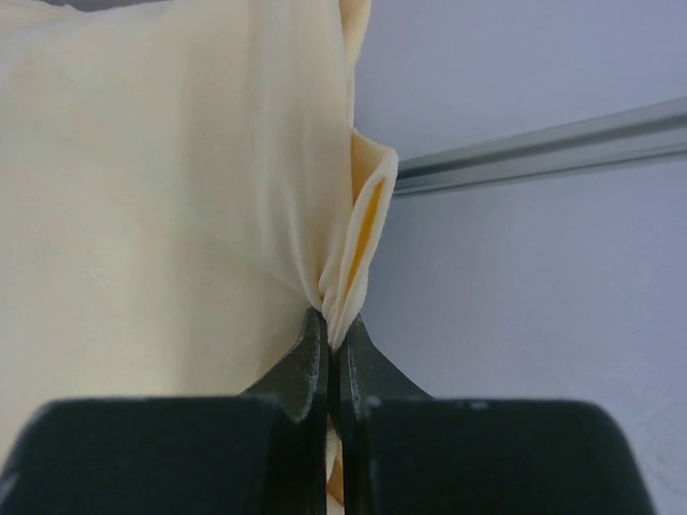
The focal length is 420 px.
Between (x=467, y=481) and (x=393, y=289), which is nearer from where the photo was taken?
(x=467, y=481)

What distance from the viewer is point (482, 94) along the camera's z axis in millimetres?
257

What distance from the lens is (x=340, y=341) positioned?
0.358 ft

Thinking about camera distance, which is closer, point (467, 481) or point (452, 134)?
point (467, 481)

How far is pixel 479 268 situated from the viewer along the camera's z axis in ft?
1.151

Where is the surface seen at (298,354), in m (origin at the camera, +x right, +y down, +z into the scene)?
(-0.010, 0.023, 0.099)

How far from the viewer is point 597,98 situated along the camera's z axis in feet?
0.787

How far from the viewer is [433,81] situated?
252mm

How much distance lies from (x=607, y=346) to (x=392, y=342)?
18.4 cm

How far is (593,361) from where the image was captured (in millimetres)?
279

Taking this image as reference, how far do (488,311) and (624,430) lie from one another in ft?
0.385

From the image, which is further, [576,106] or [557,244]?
[557,244]

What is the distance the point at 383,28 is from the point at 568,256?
0.203 metres

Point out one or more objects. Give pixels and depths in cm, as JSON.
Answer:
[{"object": "metal rail", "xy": [537, 150], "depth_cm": 31.1}]

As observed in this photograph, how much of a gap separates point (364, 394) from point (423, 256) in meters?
0.329

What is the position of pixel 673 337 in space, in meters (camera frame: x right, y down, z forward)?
(0.199, 0.047, 0.249)

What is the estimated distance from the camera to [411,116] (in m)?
0.300

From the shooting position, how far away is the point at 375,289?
43.3 cm
